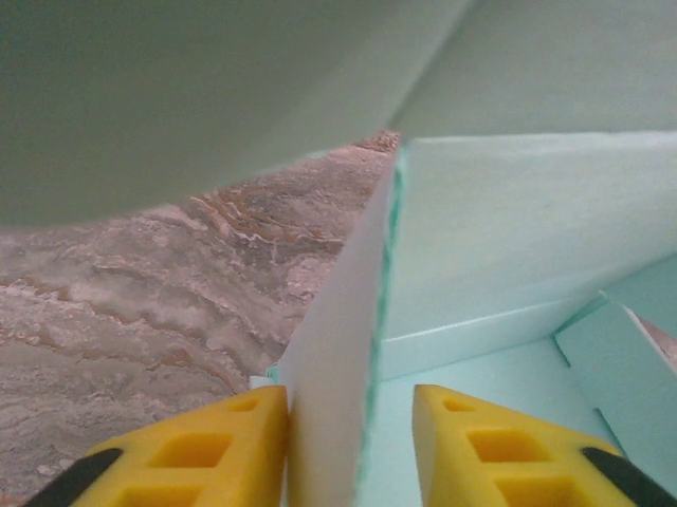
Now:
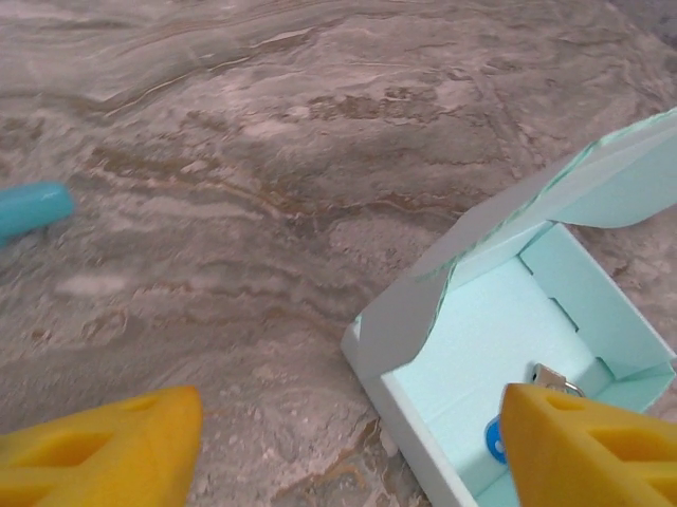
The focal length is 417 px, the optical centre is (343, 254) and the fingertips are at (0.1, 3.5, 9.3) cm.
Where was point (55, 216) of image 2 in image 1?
out of view
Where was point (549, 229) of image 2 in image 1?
[601, 306]
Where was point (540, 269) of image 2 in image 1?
[580, 361]
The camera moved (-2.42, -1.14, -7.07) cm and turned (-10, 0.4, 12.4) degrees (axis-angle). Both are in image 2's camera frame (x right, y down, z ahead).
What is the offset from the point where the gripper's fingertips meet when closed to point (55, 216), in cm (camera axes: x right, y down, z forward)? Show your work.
In image 1: out of view, so can't triangulate
Depth ≈ 22.2 cm
Right of the camera ≈ -15.6 cm
Down from the camera ≈ -2.1 cm
Offset = (right, down, depth) - fingertips = (-15.6, -2.1, 22.2) - (0.1, 3.5, 9.3) = (-15.7, -5.6, 12.9) cm
Would the fingertips close on that exact spot? no
